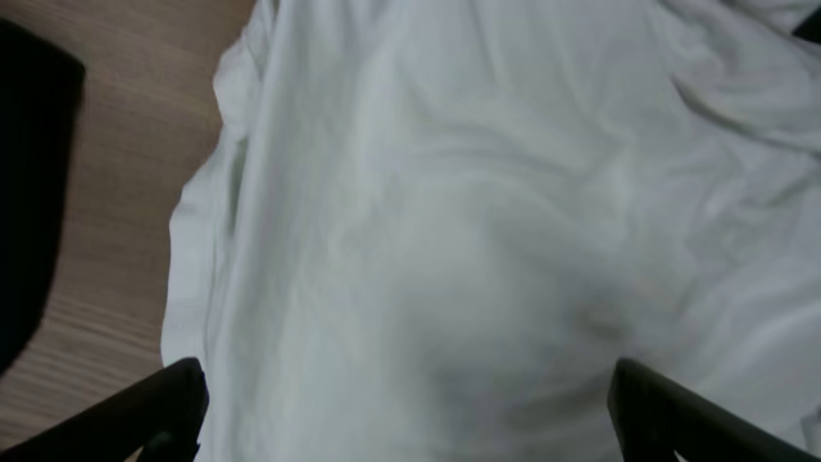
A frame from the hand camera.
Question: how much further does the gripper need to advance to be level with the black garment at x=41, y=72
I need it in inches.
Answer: 6.3 in

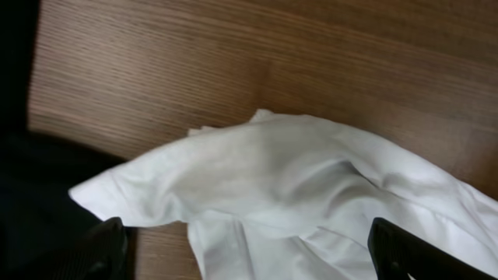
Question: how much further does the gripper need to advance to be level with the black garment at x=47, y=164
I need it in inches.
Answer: 1.9 in

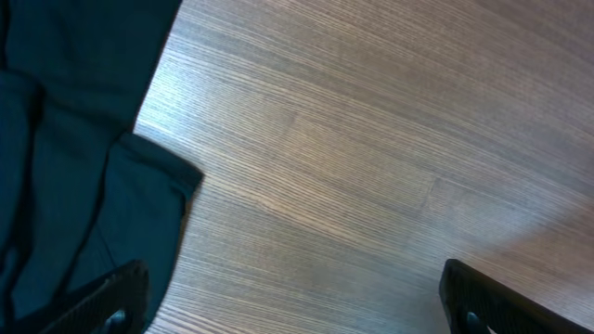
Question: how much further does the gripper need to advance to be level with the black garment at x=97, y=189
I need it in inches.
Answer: 6.1 in

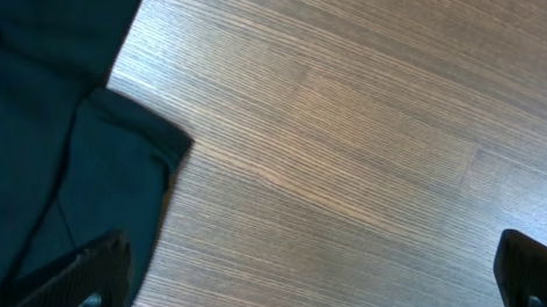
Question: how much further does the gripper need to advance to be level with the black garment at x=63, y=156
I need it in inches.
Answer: 6.0 in

